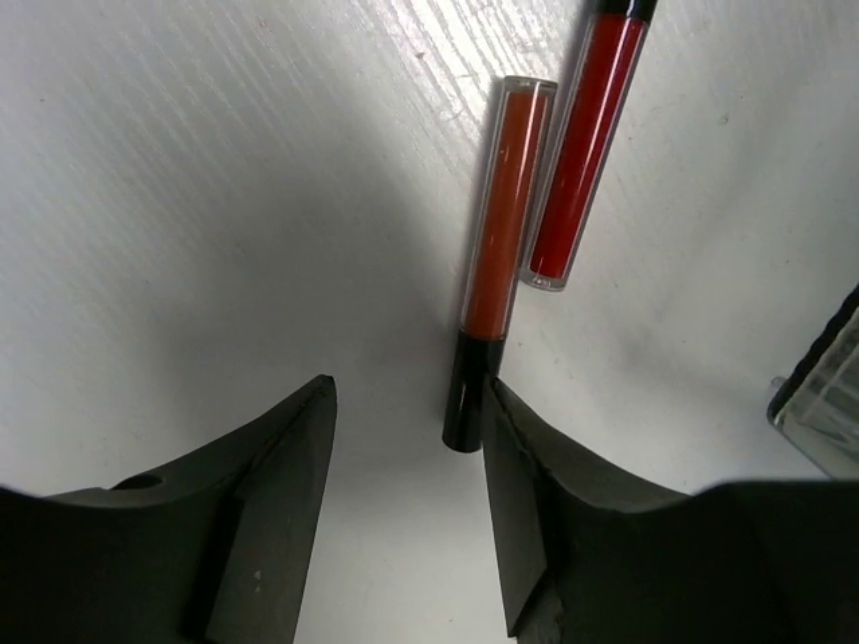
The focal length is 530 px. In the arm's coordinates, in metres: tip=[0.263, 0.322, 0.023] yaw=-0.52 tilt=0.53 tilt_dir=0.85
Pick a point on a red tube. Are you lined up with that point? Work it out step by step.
Red tube: pixel (619, 27)
Spot straight below the gripper: (405, 372)
Offset right in the image: about 0.048 m
Offset up in the image: about 0.091 m
Image right, in the arm's axes = (cos(yaw), sin(yaw)) = (cos(-0.52), sin(-0.52)) = (0.868, -0.497)
Image up, in the arm's axes = (-sin(yaw), cos(yaw)) = (0.497, 0.868)
Move = offset right * image right + offset up * image up = 0.048 * (0.868, -0.497) + 0.091 * (0.497, 0.868) = (0.087, 0.055) m
Goal = tip + move = (0.263, 0.322) + (0.087, 0.055) = (0.350, 0.377) m
Distance to move = sqrt(0.087^2 + 0.055^2) = 0.103 m
Lined up (within 0.02 m)? 0.103 >= 0.02, so no
